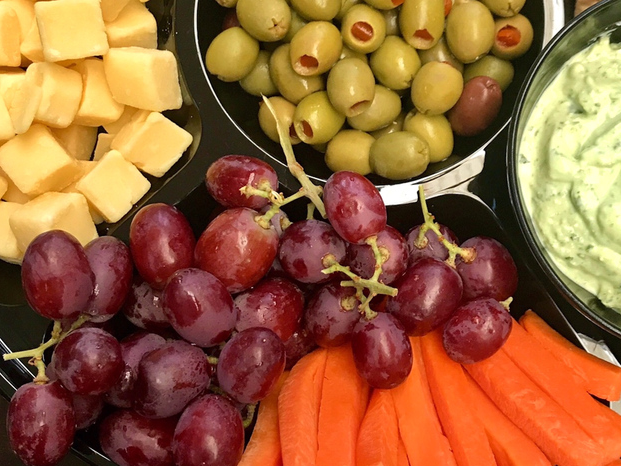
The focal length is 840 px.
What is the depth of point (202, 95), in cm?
25.8
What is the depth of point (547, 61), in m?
0.235
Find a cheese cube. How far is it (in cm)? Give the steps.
Pixel: (52, 218)
Edges: (10, 222), (88, 214)
Size in the image = √((88 - 10)² + (222 - 214)²) = 78 px
Physical size ≈ 2.3 cm
Depth = focal length × physical size / size in the image = 840 × 2.3 / 78 = 24.8 cm
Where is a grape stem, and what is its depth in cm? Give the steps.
Pixel: (295, 165)
Edges: (263, 96), (324, 217)
Size in the image = √((324 - 263)² + (217 - 96)²) = 136 px
Physical size ≈ 3.7 cm
Depth = focal length × physical size / size in the image = 840 × 3.7 / 136 = 22.9 cm
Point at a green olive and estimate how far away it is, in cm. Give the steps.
Pixel: (291, 77)
Edges: (271, 54), (308, 94)
Size in the image = √((308 - 271)² + (94 - 54)²) = 54 px
Physical size ≈ 1.7 cm
Depth = focal length × physical size / size in the image = 840 × 1.7 / 54 = 26.4 cm
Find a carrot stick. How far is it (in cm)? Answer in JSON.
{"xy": [302, 425], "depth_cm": 22.8}
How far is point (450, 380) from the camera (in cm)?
23.9
